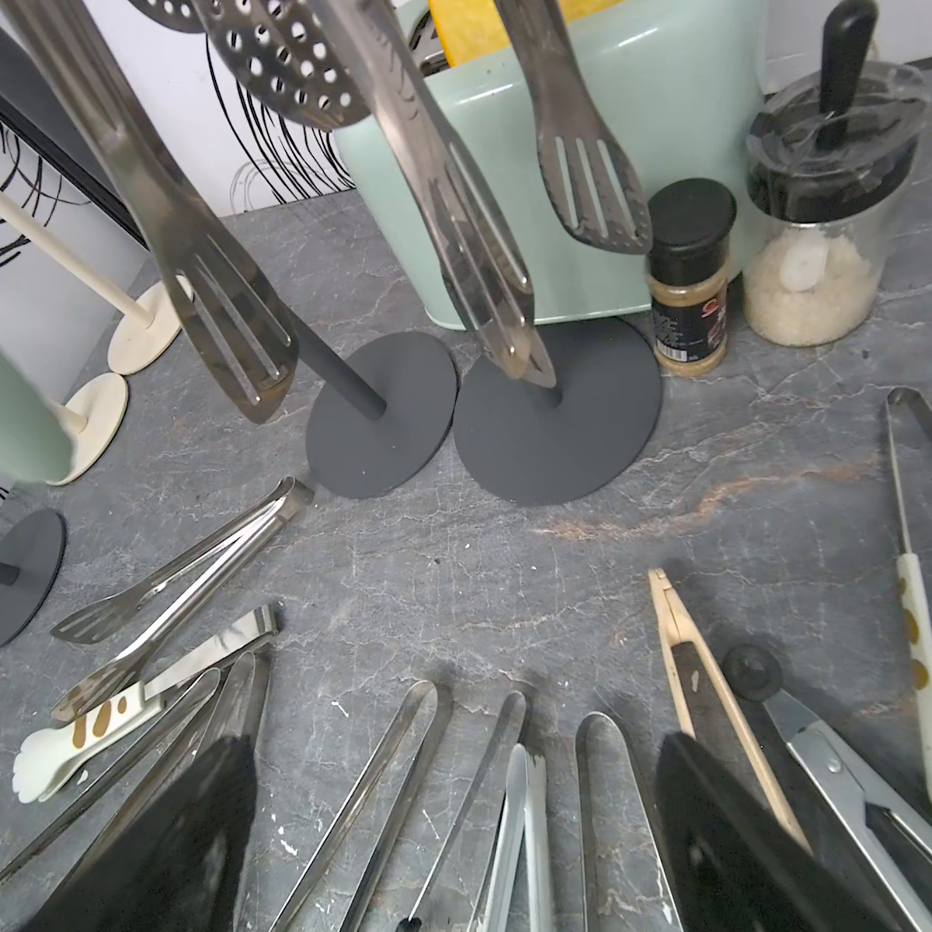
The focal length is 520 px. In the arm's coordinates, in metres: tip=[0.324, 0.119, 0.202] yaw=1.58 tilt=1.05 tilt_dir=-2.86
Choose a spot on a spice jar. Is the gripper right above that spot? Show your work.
Spice jar: at (693, 208)
Spot straight below the gripper: (623, 783)
Error right in the image ≈ 0.079 m
Error up in the image ≈ 0.209 m
Image right, in the arm's axes = (cos(yaw), sin(yaw)) = (cos(1.58), sin(1.58)) = (-0.009, 1.000)
Image up, in the arm's axes = (-sin(yaw), cos(yaw)) = (-1.000, -0.009)
Move = error right * image right + error up * image up = 0.079 * (-0.009, 1.000) + 0.209 * (-1.000, -0.009) = (-0.210, 0.077) m
Target = tip + move = (0.324, 0.119) + (-0.210, 0.077) = (0.114, 0.196) m
Length of the move = sqrt((-0.210)^2 + 0.077^2) = 0.224 m
Lined up (within 0.02 m)? 0.224 >= 0.02, so no
